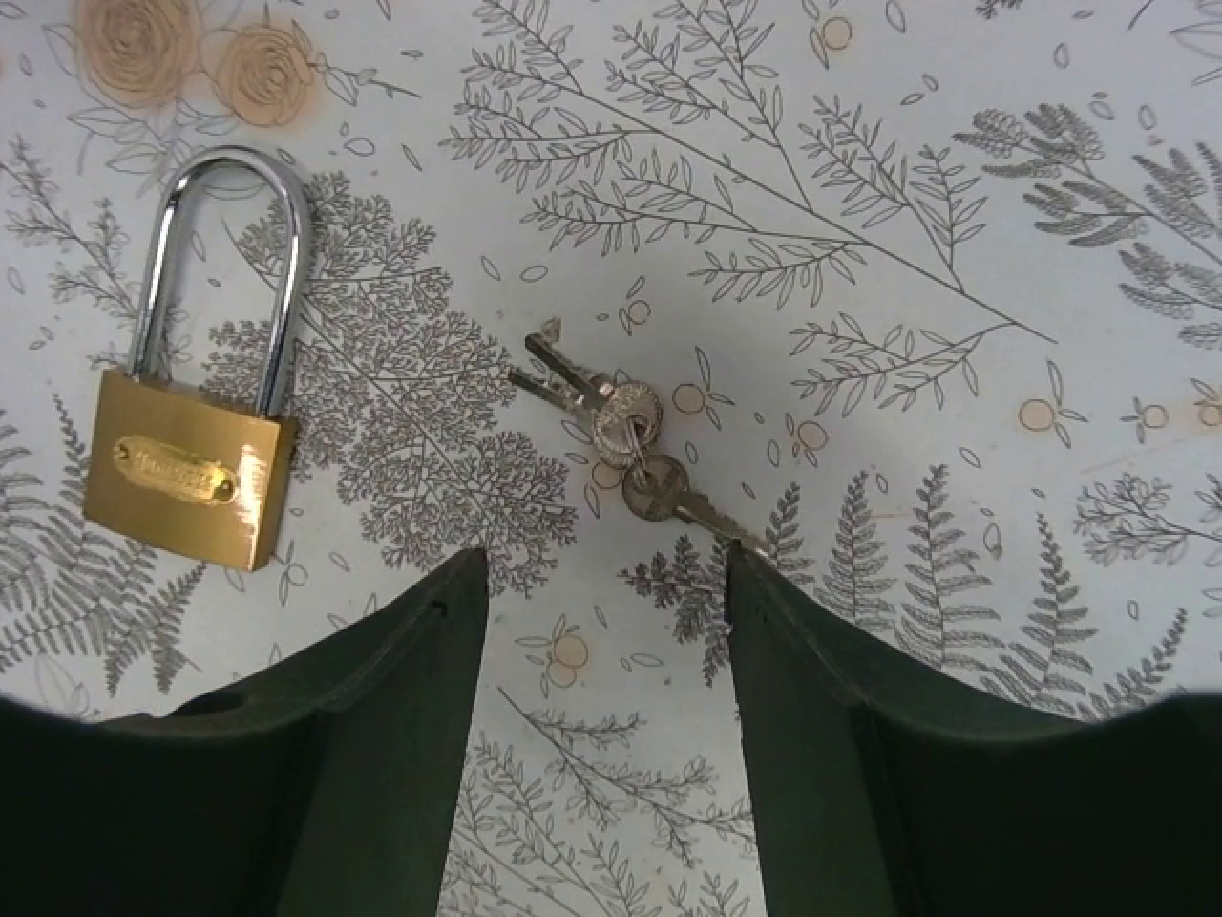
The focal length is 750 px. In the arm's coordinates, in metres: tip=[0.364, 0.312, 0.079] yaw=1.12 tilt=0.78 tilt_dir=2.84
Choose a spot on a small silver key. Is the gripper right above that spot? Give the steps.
Small silver key: at (669, 495)
Spot straight below the gripper: (639, 514)
Gap right in the picture ≈ 0.009 m
Gap up in the picture ≈ 0.005 m
Picture right, in the arm's axes = (cos(yaw), sin(yaw)) = (cos(1.12), sin(1.12)) = (0.436, 0.900)
Picture up, in the arm's axes = (-sin(yaw), cos(yaw)) = (-0.900, 0.436)
Move = gap right × picture right + gap up × picture up = 0.009 × (0.436, 0.900) + 0.005 × (-0.900, 0.436) = (-0.001, 0.010) m
Goal = tip + move = (0.364, 0.312) + (-0.001, 0.010) = (0.363, 0.322) m
Length of the move = √((-0.001)² + 0.010²) = 0.010 m
Lined up (within 0.02 m)? 0.010 < 0.02, so yes
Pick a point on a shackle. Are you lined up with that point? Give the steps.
Shackle: at (167, 234)
Spot straight below the gripper: (639, 514)
Gap right in the picture ≈ -0.135 m
Gap up in the picture ≈ 0.079 m
Picture right, in the arm's axes = (cos(yaw), sin(yaw)) = (cos(1.12), sin(1.12)) = (0.436, 0.900)
Picture up, in the arm's axes = (-sin(yaw), cos(yaw)) = (-0.900, 0.436)
Move = gap right × picture right + gap up × picture up = -0.135 × (0.436, 0.900) + 0.079 × (-0.900, 0.436) = (-0.130, -0.087) m
Goal = tip + move = (0.364, 0.312) + (-0.130, -0.087) = (0.234, 0.225) m
Length of the move = √((-0.130)² + (-0.087)²) = 0.156 m
Lined up (within 0.02 m)? 0.156 ≥ 0.02, so no
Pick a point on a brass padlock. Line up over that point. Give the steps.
Brass padlock: at (188, 469)
Spot straight below the gripper: (639, 514)
Gap right in the picture ≈ -0.124 m
Gap up in the picture ≈ 0.012 m
Picture right, in the arm's axes = (cos(yaw), sin(yaw)) = (cos(1.12), sin(1.12)) = (0.436, 0.900)
Picture up, in the arm's axes = (-sin(yaw), cos(yaw)) = (-0.900, 0.436)
Move = gap right × picture right + gap up × picture up = -0.124 × (0.436, 0.900) + 0.012 × (-0.900, 0.436) = (-0.065, -0.106) m
Goal = tip + move = (0.364, 0.312) + (-0.065, -0.106) = (0.299, 0.206) m
Length of the move = √((-0.065)² + (-0.106)²) = 0.124 m
Lined up to begin with (within 0.02 m)? 0.124 ≥ 0.02, so no
